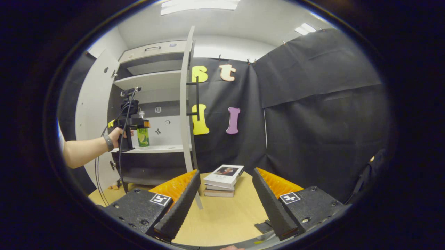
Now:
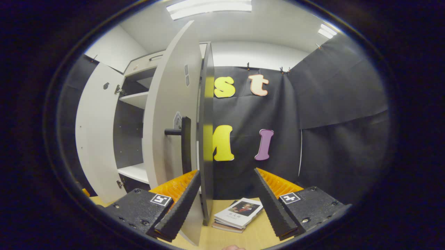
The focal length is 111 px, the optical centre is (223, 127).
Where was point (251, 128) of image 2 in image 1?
[221, 107]
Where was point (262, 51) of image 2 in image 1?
[233, 45]
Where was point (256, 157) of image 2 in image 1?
[227, 130]
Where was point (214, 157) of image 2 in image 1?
[193, 131]
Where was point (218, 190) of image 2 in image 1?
[199, 164]
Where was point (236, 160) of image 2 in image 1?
[211, 133]
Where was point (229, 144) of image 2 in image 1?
[204, 120]
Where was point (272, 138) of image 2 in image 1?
[239, 115]
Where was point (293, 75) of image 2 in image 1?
[258, 65]
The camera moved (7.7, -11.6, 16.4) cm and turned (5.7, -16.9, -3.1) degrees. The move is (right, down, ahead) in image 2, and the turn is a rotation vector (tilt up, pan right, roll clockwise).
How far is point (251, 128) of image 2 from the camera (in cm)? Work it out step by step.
In image 1: (221, 107)
Lens distortion: small
Without the rotation = (221, 107) rotated by (-5.7, 16.9, 3.1) degrees = (255, 119)
Parallax in y = 119 - 128 = -9 px, too small to triangulate
Depth ~ 84.0 cm
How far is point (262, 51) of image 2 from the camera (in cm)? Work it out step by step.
In image 1: (233, 45)
Lens distortion: too large to triangulate
Depth ~ 109.6 cm
